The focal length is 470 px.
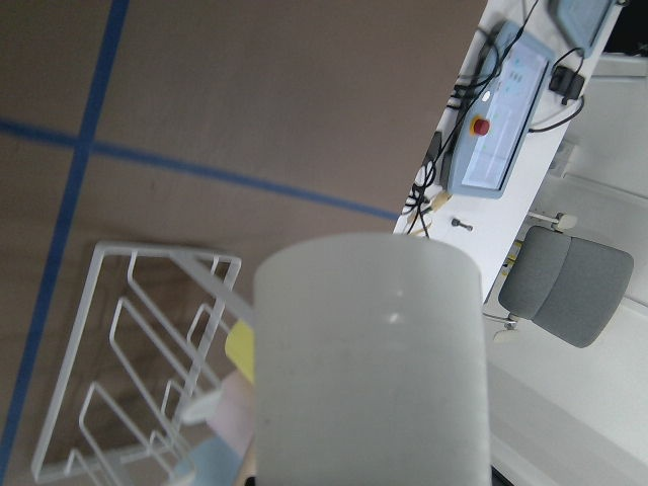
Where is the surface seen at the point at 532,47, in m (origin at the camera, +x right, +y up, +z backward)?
(0.363, 0.341, -0.820)

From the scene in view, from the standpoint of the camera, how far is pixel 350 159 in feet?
1.674

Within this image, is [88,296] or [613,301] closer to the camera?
[88,296]

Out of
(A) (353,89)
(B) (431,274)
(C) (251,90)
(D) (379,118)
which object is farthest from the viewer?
(D) (379,118)

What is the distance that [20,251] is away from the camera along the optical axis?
323 mm

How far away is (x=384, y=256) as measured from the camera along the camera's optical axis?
0.106m

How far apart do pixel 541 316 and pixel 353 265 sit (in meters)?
2.215

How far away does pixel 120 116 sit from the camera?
331 millimetres

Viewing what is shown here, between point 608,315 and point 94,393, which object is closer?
point 94,393

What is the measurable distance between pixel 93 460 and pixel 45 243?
232mm

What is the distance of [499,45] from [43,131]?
2.257 feet

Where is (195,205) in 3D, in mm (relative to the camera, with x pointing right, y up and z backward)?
(-111, 31, -401)

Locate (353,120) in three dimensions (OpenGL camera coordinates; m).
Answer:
(0.030, 0.126, -0.488)

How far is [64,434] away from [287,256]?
1.322 feet

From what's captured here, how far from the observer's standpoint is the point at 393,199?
0.594 metres

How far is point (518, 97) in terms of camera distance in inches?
33.77

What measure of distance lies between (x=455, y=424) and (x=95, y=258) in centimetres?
32.7

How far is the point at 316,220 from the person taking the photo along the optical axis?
0.513 meters

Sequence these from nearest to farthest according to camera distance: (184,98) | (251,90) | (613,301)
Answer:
(184,98) < (251,90) < (613,301)

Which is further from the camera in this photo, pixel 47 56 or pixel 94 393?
pixel 94 393

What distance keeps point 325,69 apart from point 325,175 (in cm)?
10.8

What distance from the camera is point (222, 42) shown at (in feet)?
1.174

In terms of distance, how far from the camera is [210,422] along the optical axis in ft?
1.274
